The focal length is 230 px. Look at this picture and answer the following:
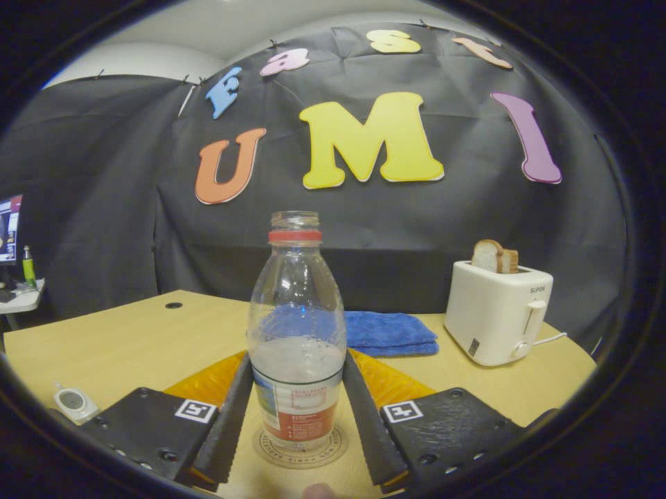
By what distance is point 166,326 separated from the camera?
1.248ft

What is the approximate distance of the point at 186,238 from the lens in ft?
2.336

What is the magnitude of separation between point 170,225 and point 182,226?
0.458 feet

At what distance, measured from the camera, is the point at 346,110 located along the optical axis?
1.728 ft

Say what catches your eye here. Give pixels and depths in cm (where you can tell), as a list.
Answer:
- white toaster (498, 312)
- clear water bottle (297, 326)
- folded blue towel (390, 332): 38.9 cm
- round coaster (266, 445)

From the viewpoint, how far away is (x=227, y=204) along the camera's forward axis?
2.119ft

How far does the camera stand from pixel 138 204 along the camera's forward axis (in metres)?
0.705

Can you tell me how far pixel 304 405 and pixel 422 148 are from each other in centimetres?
58.2

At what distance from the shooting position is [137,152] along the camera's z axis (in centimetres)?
65.1

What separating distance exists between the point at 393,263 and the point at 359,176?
252 mm

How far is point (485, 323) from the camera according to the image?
10.41 inches

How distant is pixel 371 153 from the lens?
1.664ft

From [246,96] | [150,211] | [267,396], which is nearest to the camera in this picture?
[267,396]

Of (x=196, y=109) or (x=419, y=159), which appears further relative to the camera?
(x=196, y=109)

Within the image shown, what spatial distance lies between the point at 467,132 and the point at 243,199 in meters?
0.683

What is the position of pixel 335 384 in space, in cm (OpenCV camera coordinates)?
(0.5, 9.2, 11.1)

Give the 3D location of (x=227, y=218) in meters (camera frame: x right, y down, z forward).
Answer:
(-0.333, -0.114, 0.642)

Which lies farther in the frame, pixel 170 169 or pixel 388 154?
pixel 170 169
